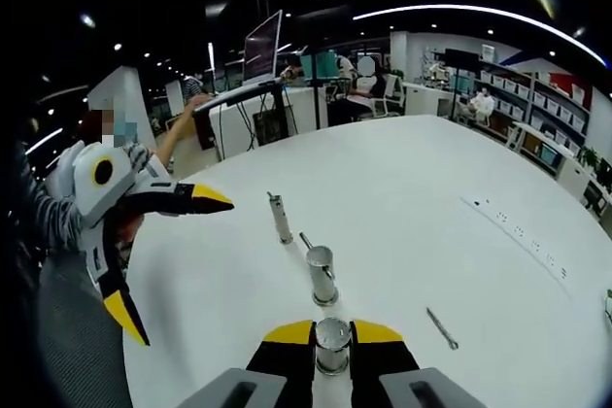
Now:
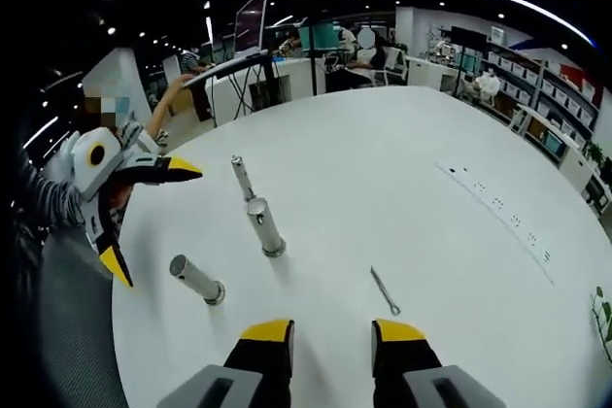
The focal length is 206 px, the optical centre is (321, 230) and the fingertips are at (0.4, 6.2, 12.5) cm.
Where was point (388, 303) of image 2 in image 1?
[446, 339]
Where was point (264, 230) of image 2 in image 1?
[324, 281]
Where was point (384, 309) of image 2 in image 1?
[441, 345]
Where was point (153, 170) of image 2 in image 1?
[172, 198]
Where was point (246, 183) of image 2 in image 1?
[284, 223]
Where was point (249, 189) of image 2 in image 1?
[288, 231]
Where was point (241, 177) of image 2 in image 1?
[278, 216]
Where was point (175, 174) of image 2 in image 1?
[199, 204]
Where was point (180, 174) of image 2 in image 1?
[205, 204]
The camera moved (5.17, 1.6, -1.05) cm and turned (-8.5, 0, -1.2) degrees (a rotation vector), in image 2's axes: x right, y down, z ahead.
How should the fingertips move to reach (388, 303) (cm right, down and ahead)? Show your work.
In image 1: (446, 339)
Lens distortion: too large to triangulate
Depth by eye ≈ 17.1 cm
Right of the camera ≈ 6.0 cm
Down from the camera ≈ 6.6 cm
From the fingertips = (right, down, depth) − fingertips = (6.0, 6.6, 17.1) − (0.4, 6.2, 12.5) = (5.6, 0.4, 4.6) cm
If I closed now, would that point be between the fingertips? no
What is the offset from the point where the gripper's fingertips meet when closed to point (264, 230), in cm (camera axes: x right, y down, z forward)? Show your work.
In image 1: (324, 281)
Lens distortion: small
Corrected for the turn = (324, 281) rotated by (8.5, 0, 1.2) degrees = (323, 250)
Disparity in x = 323 − 264 = 59 px
Pixels from centre = 323 − 321 = 2 px
Depth = (focal length × move right − pixels from centre × move ahead) / disparity = (206 × 5.17 − 2 × (-1.05)) / 59 = (1065.02 − (-2.1)) / 59 = 1067.12 / 59 = 18.1 cm
Right of the camera = (x − centre x) × depth / focal length = (264 − 321) × 18.1 / 206 = -5.0 cm
Down from the camera = (y − centre y) × depth / focal length = (230 − 230) × 18.1 / 206 = 0.0 cm
From the fingertips = (right, down, depth) − fingertips = (-5.0, 0.0, 18.1) − (0.4, 6.2, 12.5) = (-5.4, -6.2, 5.6) cm
If I closed now, would that point be between the fingertips? no
